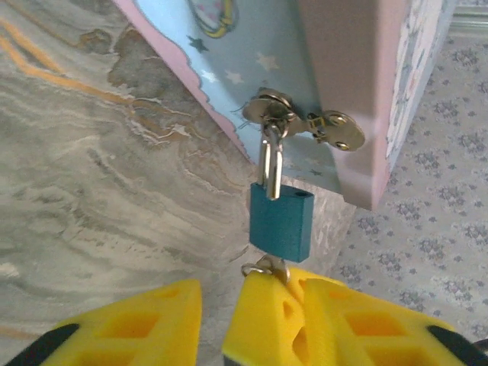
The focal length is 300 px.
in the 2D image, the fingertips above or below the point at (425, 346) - above
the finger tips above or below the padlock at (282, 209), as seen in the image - below
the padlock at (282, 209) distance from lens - 10.4cm
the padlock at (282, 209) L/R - right
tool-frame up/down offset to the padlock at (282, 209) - 1.9cm up
